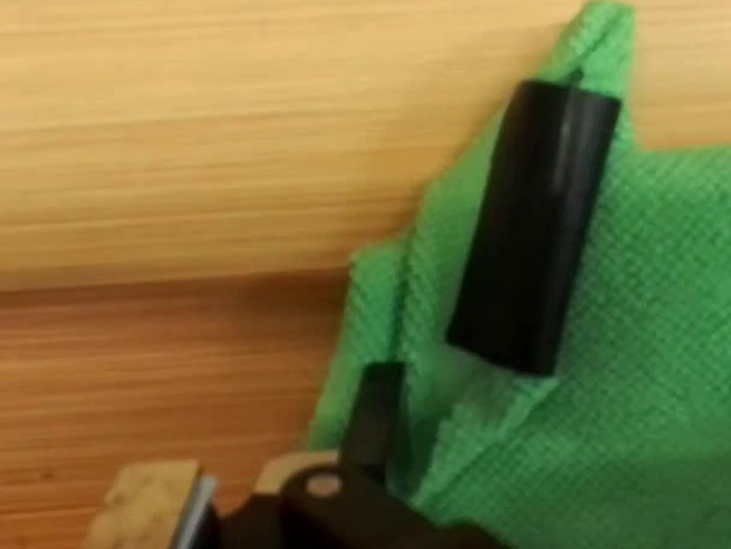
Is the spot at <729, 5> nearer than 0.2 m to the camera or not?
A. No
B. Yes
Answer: B
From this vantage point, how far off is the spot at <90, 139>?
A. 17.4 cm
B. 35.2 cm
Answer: A
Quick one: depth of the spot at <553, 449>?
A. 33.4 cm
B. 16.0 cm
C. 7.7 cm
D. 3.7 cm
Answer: B
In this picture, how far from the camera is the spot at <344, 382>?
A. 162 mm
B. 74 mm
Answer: A
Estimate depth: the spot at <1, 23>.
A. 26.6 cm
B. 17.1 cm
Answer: B
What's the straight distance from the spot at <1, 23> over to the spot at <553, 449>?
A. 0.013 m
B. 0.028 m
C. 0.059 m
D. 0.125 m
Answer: D
